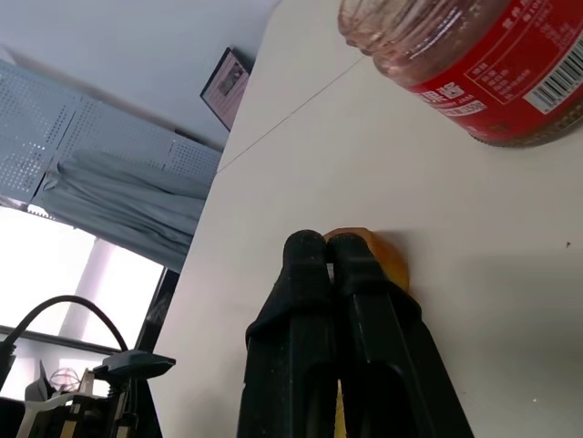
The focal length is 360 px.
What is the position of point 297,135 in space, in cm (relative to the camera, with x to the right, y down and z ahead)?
(1.1, -8.9, 38.5)

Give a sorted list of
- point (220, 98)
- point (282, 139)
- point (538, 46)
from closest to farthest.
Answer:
point (538, 46)
point (282, 139)
point (220, 98)

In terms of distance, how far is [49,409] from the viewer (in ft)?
0.840

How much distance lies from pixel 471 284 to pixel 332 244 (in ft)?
0.265

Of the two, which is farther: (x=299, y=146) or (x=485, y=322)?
(x=299, y=146)

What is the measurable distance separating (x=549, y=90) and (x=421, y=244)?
0.262 feet

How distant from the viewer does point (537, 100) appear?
122 millimetres

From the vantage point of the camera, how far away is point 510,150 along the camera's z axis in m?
0.149

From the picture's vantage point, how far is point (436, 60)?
117 mm

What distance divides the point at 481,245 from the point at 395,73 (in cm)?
7.6

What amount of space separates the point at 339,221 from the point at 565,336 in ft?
0.491

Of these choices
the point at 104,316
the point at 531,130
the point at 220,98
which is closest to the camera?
the point at 531,130

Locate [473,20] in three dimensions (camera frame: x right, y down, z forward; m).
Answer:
(0.056, -0.060, 0.107)

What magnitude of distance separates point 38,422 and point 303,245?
0.894ft

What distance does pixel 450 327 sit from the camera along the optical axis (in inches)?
5.61

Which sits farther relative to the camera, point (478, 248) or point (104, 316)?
point (104, 316)

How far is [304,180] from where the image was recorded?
0.323 metres

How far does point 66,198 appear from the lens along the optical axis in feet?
4.524

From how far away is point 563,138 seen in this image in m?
0.130

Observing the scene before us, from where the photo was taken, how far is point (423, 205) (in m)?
0.180

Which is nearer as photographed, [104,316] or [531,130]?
[531,130]

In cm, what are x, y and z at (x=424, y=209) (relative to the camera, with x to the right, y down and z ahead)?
(6.9, -0.5, 17.9)

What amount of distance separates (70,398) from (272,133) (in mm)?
352
